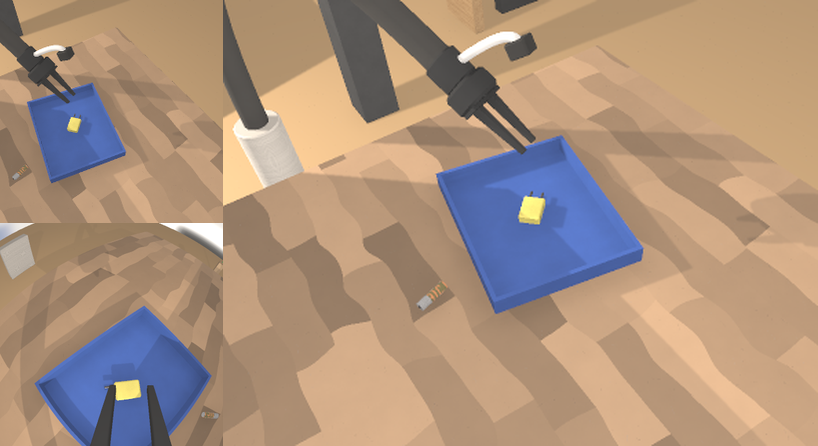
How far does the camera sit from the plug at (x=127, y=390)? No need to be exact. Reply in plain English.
The plug at (x=127, y=390) sits about 0.23 m away.

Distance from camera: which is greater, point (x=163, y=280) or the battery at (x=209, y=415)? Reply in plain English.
Point (x=163, y=280) is the farther one.

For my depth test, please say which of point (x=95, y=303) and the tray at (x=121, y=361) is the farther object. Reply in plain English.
Point (x=95, y=303), it's more distant.

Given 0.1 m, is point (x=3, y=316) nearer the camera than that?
no

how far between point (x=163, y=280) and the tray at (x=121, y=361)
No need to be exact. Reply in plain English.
Roughly 0.32 m.

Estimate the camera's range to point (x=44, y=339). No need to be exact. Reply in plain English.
About 0.28 m from the camera.

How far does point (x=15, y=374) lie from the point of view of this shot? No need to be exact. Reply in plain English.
Depth: 0.24 m.

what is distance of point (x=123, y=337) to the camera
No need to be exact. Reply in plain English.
Estimated at 0.29 m.

